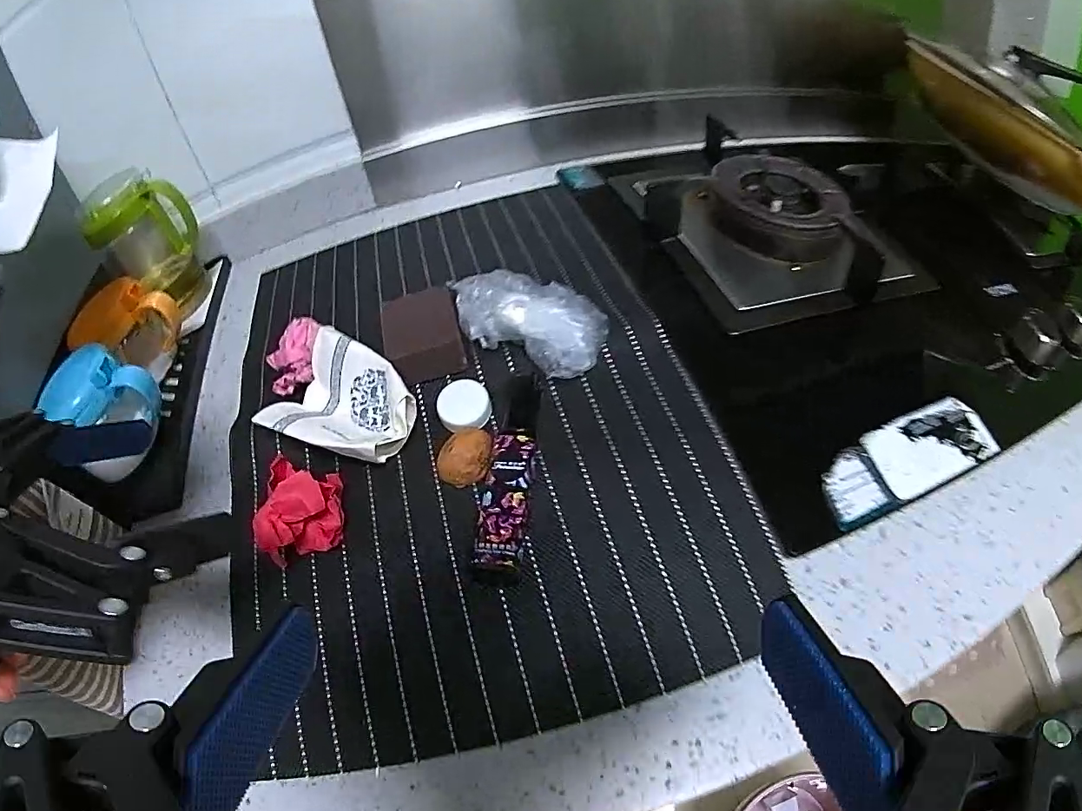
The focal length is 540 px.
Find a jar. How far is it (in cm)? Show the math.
Pixel: (465, 405)
Edge pixels: (436, 409), (490, 400)
Size in the image = √((490 - 436)² + (409 - 400)²) = 55 px
Actual size ≈ 3.3 cm
Depth = focal length · actual size / size in the image = 540 · 3.3 / 55 = 32.4 cm
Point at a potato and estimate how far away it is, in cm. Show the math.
Pixel: (465, 458)
Edge pixels: (461, 488), (466, 429)
Size in the image = √((466 - 461)² + (488 - 429)²) = 59 px
Actual size ≈ 3.3 cm
Depth = focal length · actual size / size in the image = 540 · 3.3 / 59 = 30.2 cm
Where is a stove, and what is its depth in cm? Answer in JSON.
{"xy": [787, 232], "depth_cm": 33.8}
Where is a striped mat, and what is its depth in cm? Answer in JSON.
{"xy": [604, 588], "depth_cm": 25.8}
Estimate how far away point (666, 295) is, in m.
0.359
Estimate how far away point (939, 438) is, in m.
0.268
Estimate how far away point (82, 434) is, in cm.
18.6
